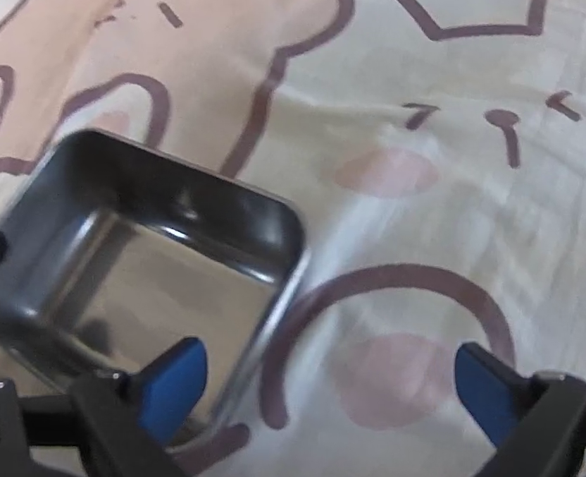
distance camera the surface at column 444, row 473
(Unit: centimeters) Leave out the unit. 18.9
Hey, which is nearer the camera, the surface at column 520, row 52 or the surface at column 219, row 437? surface at column 219, row 437
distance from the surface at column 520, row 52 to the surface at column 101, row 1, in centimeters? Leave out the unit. 31.9
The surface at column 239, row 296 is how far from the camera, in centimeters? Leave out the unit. 23.9
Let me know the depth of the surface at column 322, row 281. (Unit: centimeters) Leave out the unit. 23.7
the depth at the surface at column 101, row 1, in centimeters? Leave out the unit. 37.4
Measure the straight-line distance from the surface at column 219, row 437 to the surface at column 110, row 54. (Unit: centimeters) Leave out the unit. 26.4
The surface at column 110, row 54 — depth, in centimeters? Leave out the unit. 33.5
